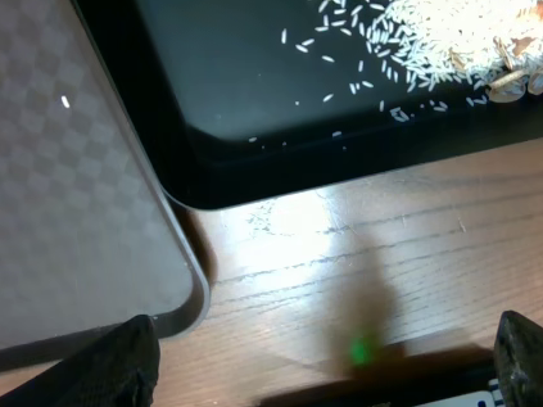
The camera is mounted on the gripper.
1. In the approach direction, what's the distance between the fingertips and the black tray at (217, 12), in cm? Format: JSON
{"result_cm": 16.3}
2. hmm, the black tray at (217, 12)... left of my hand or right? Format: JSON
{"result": "left"}
